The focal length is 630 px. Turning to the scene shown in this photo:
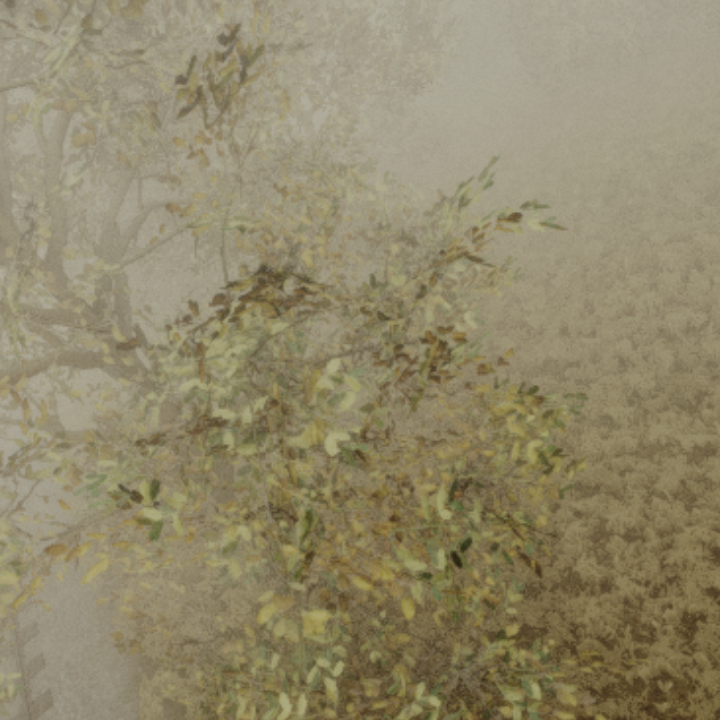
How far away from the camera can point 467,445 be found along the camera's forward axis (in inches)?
260

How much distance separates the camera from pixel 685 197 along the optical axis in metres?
18.2

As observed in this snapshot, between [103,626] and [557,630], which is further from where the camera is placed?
[103,626]

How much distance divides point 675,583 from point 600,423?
3.76 meters

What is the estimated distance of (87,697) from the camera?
1264 cm

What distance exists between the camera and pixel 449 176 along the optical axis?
78.7 ft

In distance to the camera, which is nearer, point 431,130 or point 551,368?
point 551,368

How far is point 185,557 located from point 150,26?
11241 mm

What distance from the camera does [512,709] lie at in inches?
326

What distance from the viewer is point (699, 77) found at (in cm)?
2274

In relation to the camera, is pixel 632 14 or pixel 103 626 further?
pixel 632 14

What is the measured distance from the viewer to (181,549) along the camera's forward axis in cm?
1547

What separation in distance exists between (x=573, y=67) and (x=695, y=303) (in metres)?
14.7

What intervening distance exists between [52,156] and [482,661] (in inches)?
370

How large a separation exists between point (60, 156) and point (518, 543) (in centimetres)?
855

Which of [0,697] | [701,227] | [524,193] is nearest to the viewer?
[0,697]

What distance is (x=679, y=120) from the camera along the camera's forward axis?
66.7 ft

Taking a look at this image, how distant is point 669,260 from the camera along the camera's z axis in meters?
16.4

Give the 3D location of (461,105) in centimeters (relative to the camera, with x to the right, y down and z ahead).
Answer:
(440, -1145, 2839)

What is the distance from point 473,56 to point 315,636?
28.9 metres

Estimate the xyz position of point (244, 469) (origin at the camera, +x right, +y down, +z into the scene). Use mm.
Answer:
(-1221, 1124, 6489)

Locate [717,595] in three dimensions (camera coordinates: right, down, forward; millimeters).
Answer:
(5663, 3749, 10744)

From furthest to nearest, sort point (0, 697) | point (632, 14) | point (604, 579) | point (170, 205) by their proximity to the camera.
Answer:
point (632, 14) → point (604, 579) → point (0, 697) → point (170, 205)
